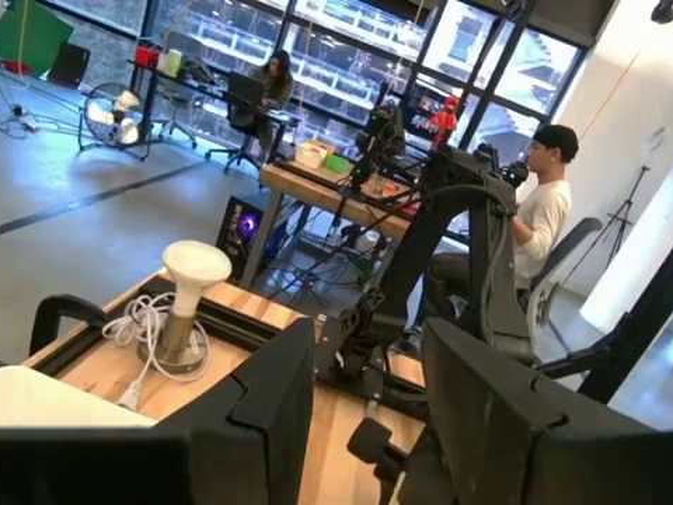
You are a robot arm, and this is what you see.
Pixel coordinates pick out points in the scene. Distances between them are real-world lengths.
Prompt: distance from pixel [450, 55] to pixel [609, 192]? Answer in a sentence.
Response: Pixel [450, 55] and pixel [609, 192] sit about 1.90 metres from each other.

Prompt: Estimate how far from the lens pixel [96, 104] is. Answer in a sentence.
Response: The camera is separated from pixel [96, 104] by 3.72 metres.

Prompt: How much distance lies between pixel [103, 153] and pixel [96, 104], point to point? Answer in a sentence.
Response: The real-world distance between pixel [103, 153] and pixel [96, 104] is approximately 0.40 metres.

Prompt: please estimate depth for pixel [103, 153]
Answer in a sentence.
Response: The depth at pixel [103, 153] is 3.82 metres.

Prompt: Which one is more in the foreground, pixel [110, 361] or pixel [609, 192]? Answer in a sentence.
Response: Of pixel [110, 361] and pixel [609, 192], nearest the camera position is pixel [110, 361].

